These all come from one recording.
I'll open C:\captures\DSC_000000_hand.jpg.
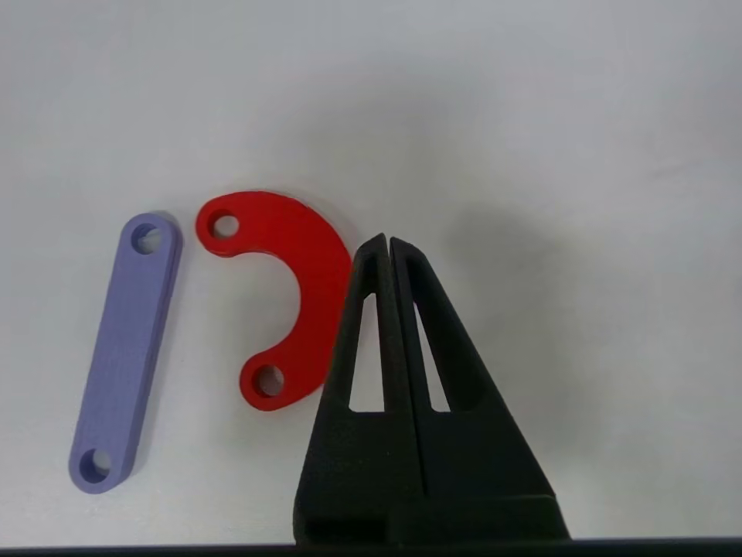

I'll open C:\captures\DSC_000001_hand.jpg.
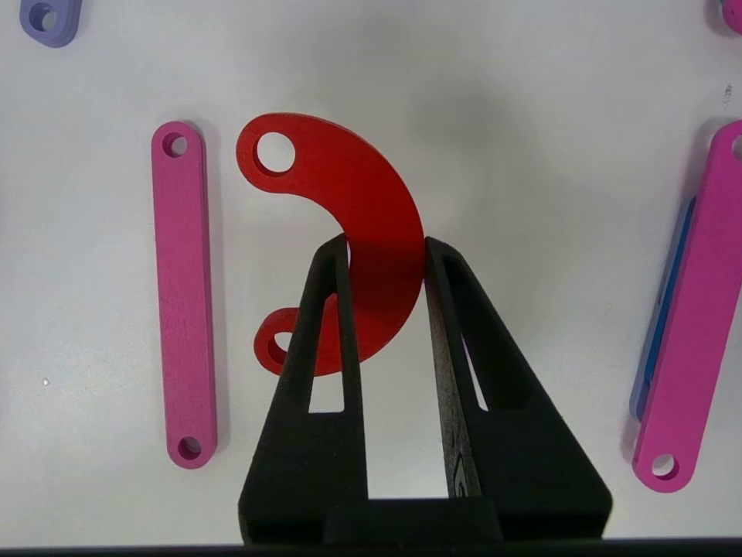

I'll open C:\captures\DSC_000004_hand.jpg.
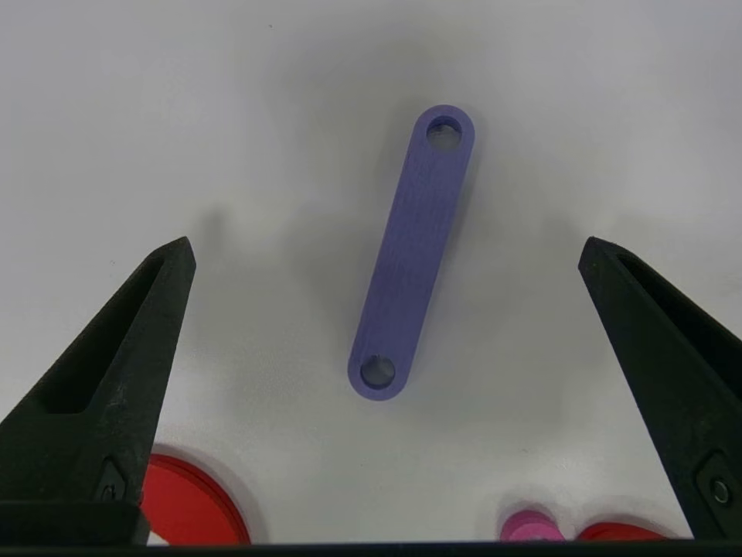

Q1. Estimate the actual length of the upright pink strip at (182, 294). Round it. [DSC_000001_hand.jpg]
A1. 13cm

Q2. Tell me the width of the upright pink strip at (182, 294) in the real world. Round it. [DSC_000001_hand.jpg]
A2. 2cm

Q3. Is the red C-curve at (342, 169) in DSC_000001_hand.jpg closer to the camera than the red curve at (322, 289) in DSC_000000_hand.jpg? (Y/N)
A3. Y

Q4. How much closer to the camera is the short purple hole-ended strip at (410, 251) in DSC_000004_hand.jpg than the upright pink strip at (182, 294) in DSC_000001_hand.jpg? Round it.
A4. 4cm

